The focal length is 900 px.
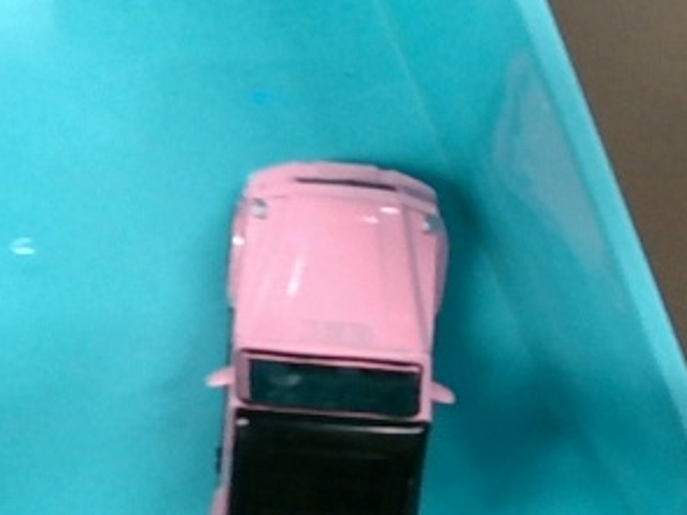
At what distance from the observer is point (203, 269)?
0.239 metres

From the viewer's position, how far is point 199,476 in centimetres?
25.0

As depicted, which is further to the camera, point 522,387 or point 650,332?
point 522,387

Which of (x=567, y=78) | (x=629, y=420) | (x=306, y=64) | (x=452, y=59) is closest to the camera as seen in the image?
(x=567, y=78)

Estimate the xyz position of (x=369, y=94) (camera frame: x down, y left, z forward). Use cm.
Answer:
(-4.2, -0.6, 23.2)

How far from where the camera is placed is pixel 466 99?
0.213 m

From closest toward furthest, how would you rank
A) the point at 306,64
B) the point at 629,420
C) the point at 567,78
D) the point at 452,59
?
1. the point at 567,78
2. the point at 629,420
3. the point at 452,59
4. the point at 306,64

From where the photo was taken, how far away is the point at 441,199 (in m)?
0.238

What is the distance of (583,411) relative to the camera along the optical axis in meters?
0.227

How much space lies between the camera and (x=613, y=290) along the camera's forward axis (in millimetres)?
152

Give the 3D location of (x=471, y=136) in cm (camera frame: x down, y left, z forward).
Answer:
(-3.0, -3.1, 22.2)

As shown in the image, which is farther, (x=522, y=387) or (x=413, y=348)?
(x=522, y=387)

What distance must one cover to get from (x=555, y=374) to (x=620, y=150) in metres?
0.062

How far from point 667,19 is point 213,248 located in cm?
13.2

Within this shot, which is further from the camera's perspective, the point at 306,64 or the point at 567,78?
the point at 306,64

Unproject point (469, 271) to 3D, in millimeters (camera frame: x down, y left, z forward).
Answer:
(4, -33, 242)

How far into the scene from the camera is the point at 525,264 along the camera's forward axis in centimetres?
22.8

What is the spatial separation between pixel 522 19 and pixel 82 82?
0.431 feet

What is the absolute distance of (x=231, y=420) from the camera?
0.648ft

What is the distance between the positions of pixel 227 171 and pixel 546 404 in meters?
0.107

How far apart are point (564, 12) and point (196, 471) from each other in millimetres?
157

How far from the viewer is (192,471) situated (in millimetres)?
249
